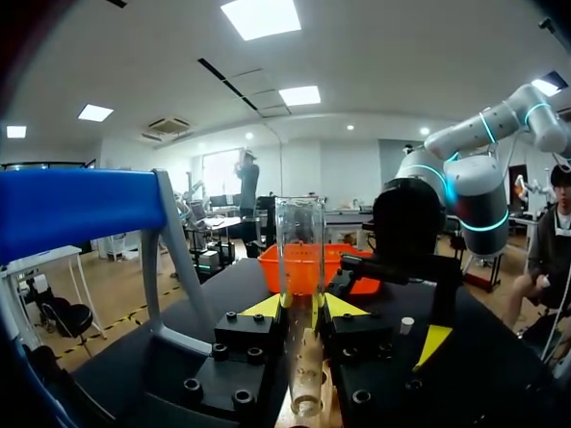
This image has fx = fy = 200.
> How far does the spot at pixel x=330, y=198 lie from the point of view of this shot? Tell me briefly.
5.11 m.
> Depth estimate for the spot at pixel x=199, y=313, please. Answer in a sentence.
The depth is 0.22 m.
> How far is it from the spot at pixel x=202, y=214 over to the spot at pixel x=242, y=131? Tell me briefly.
Roughly 2.62 m.
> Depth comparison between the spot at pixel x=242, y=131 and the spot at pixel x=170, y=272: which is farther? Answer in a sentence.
That's the spot at pixel x=242, y=131.
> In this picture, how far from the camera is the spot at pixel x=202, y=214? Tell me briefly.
2.29 m from the camera.
